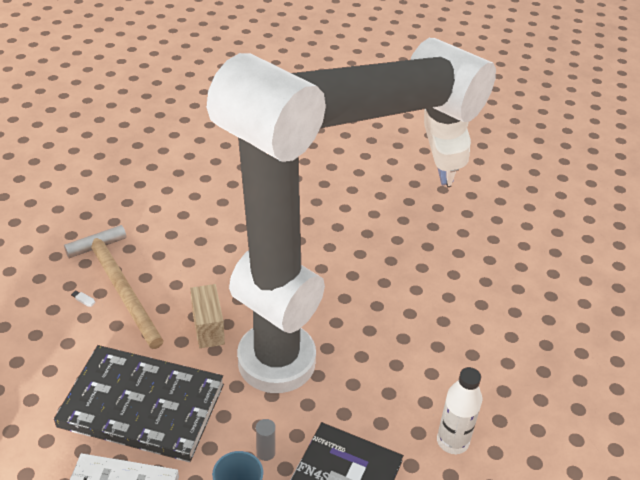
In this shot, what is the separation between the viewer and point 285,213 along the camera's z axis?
3.526ft

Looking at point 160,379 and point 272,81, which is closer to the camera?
point 272,81

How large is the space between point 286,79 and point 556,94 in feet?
3.931

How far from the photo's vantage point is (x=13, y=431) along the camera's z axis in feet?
4.069

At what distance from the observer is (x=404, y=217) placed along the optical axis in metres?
1.627

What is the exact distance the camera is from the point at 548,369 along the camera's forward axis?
136.6cm

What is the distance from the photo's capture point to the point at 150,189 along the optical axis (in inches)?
65.28

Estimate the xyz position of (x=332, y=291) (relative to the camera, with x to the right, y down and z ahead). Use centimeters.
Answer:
(2.2, 9.2, 147.5)

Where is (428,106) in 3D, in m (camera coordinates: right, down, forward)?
(0.158, -0.194, 1.202)

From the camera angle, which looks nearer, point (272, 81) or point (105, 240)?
point (272, 81)

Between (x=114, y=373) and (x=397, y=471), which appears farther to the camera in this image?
(x=114, y=373)

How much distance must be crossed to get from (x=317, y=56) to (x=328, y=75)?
1.053 m

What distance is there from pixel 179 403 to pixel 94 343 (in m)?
0.207

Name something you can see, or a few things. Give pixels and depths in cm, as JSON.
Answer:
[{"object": "block", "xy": [207, 316], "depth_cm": 134.2}, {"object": "hammer", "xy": [117, 278], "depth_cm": 144.2}]

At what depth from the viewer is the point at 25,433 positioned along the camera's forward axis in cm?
123.9

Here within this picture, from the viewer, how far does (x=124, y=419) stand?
123.6 centimetres

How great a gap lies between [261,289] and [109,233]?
46.3cm

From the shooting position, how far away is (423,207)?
1651 mm
